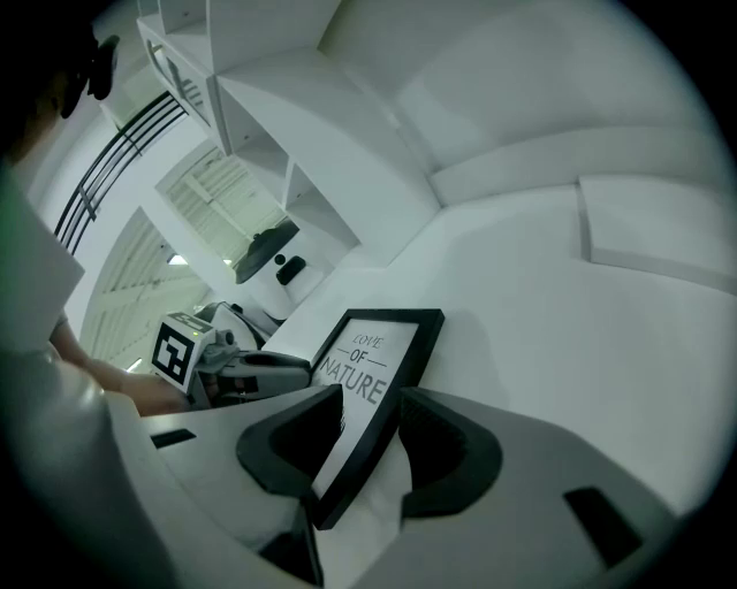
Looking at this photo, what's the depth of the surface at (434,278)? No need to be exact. Roughly 22 cm
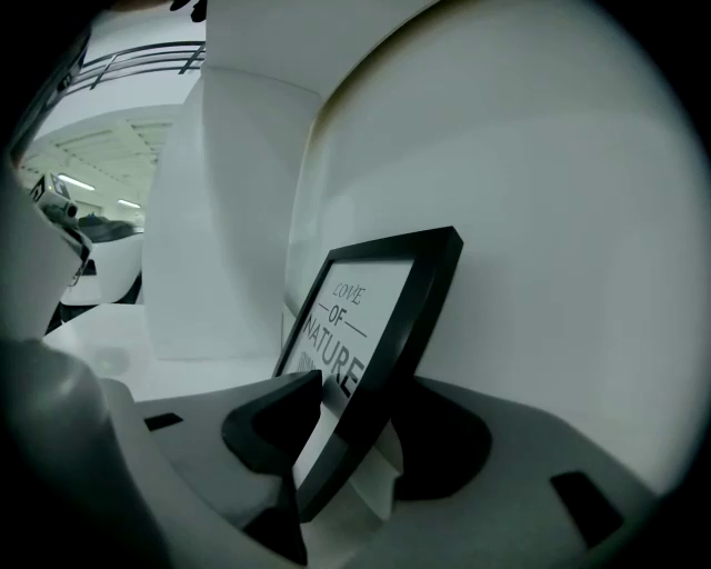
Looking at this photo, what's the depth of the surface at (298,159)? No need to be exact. Roughly 20 cm
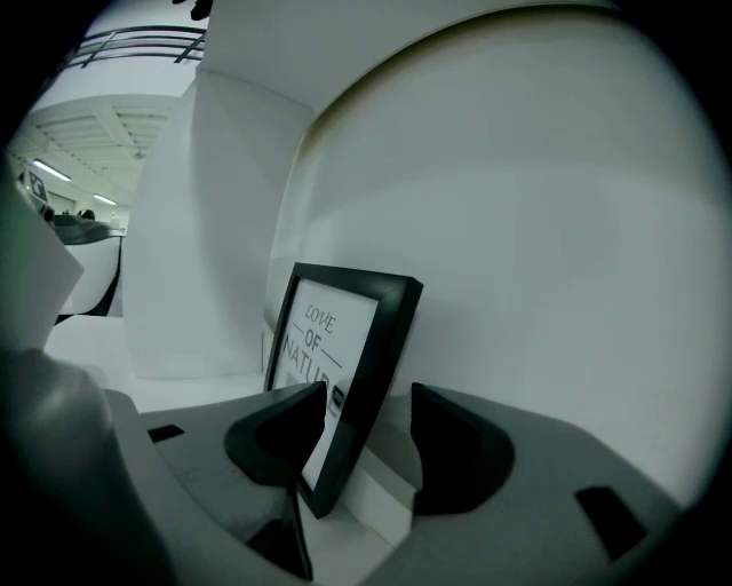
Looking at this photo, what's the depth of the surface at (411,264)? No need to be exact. Roughly 12 cm
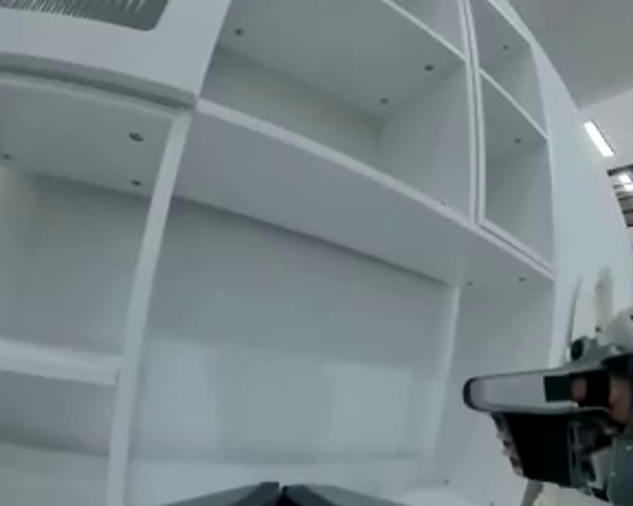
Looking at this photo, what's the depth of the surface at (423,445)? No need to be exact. Roughly 70 cm
